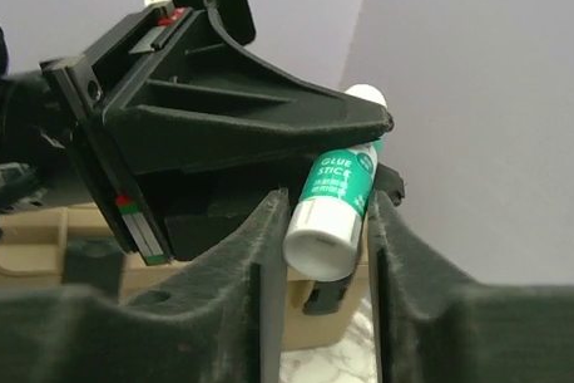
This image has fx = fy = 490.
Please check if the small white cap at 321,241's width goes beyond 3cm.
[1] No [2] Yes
[1]
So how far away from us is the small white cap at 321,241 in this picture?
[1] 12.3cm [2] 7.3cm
[1]
